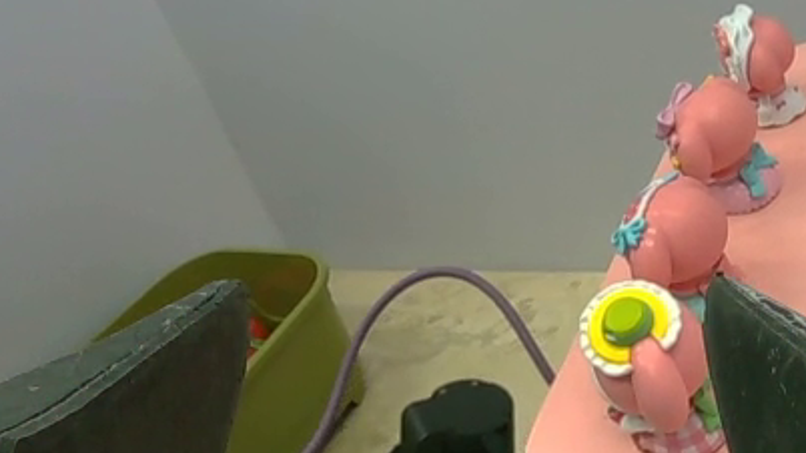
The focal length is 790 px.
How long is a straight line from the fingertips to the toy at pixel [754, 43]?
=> 29.2 centimeters
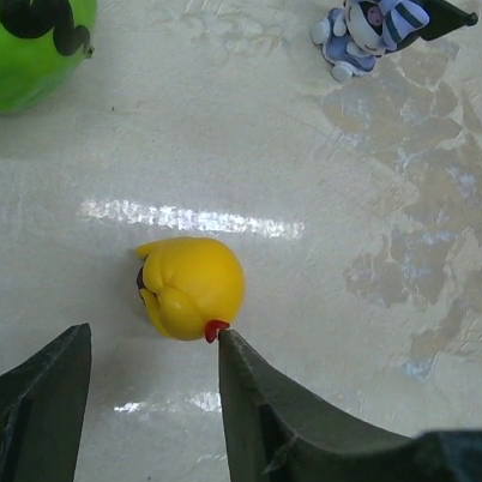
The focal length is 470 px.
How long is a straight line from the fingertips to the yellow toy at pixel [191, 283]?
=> 2.2 centimeters
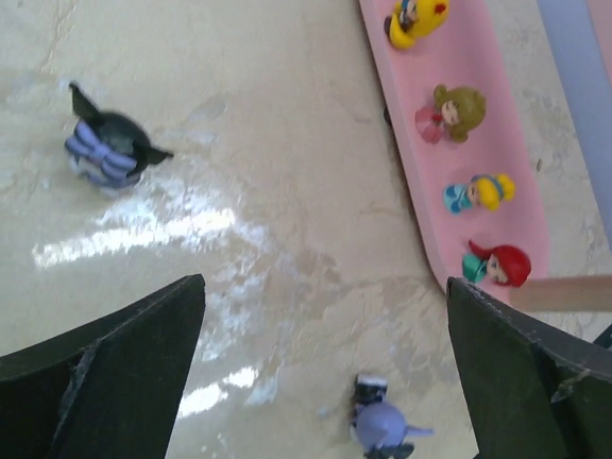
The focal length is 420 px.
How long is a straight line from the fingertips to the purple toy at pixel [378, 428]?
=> 17.0 centimeters
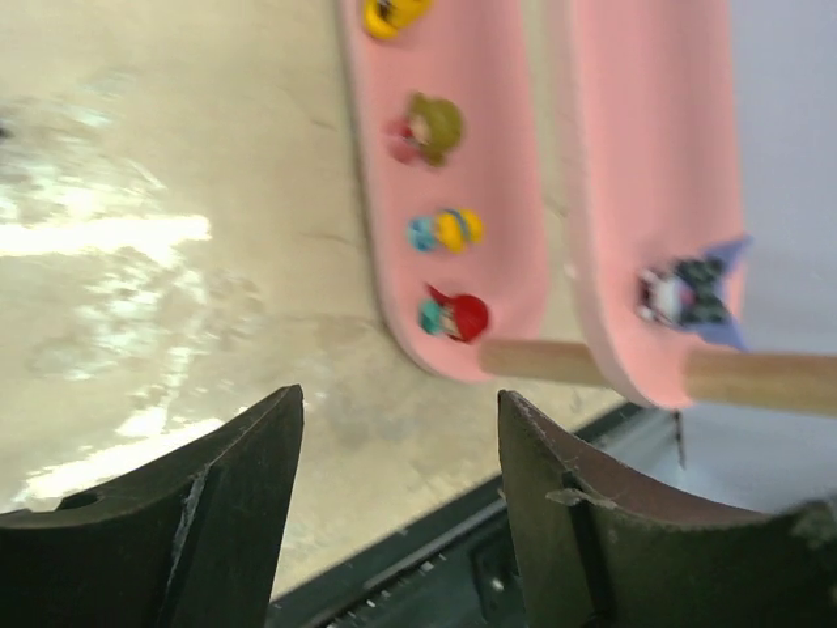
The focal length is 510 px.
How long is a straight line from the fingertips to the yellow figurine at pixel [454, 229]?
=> 20.9 centimeters
